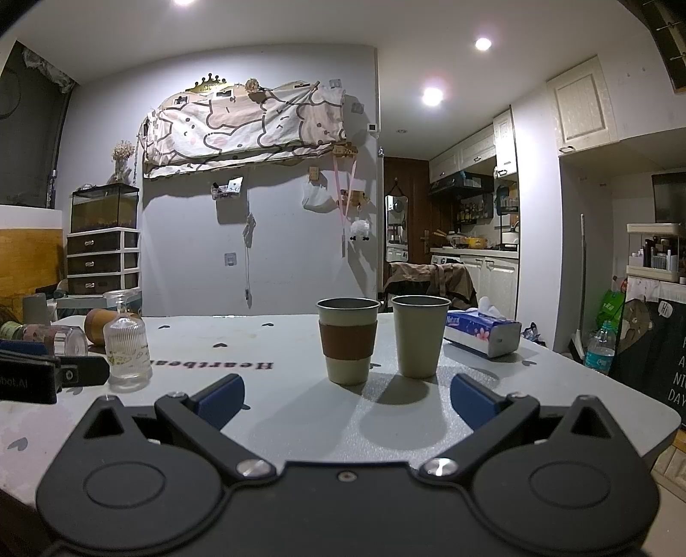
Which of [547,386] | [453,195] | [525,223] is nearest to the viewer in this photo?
[547,386]

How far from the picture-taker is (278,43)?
1.19m

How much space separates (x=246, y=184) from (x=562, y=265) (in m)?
1.67

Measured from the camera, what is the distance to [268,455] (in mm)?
251

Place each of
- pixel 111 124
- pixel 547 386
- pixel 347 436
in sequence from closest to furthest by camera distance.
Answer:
1. pixel 347 436
2. pixel 547 386
3. pixel 111 124

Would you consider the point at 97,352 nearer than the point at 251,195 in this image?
Yes

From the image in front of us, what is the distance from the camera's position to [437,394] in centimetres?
37.1

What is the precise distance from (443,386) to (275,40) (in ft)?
5.51

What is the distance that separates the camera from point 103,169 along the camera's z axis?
1.15m

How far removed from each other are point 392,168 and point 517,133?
1.83 metres

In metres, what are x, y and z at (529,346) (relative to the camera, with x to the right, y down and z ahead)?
(0.332, 0.090, 0.524)

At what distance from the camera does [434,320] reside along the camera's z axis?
1.317 ft

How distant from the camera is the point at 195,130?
1186 millimetres

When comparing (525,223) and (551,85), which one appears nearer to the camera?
(551,85)

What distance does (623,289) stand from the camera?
1.35m

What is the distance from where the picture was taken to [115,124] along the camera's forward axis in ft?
3.68

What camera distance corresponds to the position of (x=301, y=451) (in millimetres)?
258

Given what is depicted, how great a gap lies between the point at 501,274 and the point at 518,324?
1.83 m

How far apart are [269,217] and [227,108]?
57.9 centimetres

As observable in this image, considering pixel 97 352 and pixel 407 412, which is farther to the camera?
pixel 97 352

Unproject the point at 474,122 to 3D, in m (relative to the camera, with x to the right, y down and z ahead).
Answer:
(0.998, -1.415, 2.148)

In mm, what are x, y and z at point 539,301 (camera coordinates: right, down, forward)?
(1138, 22, 1687)

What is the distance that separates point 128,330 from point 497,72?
203.9cm
